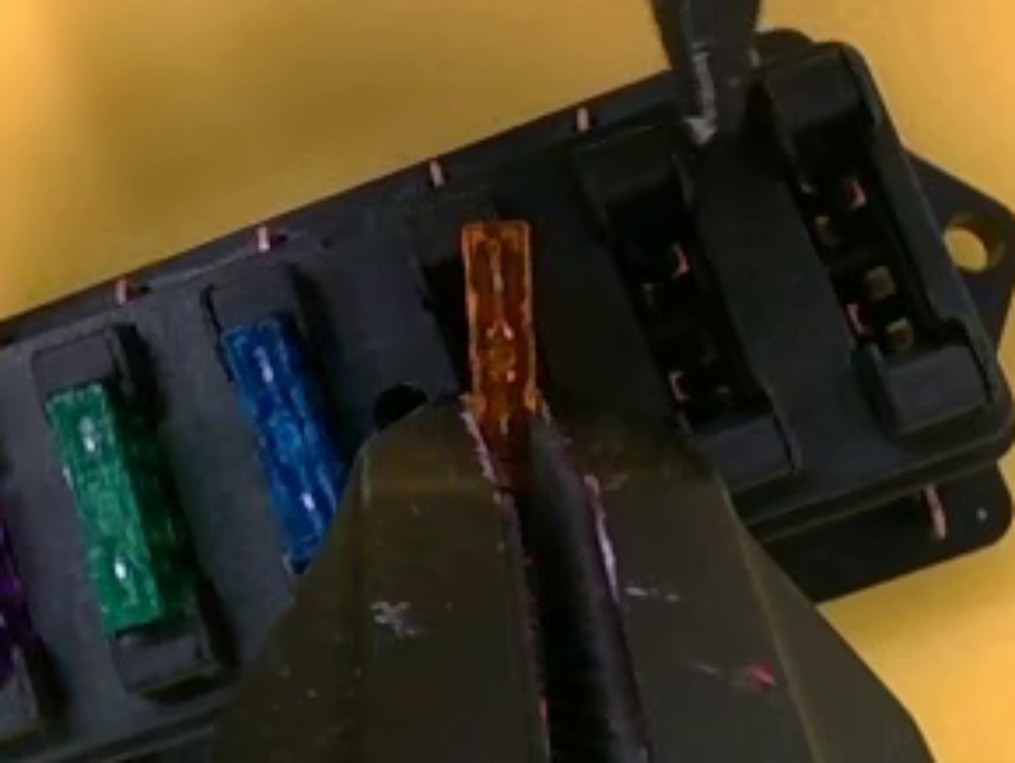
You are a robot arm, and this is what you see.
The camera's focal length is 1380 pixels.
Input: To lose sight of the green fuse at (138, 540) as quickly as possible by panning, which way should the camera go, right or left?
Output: right
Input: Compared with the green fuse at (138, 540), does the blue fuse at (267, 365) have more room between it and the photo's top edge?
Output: no
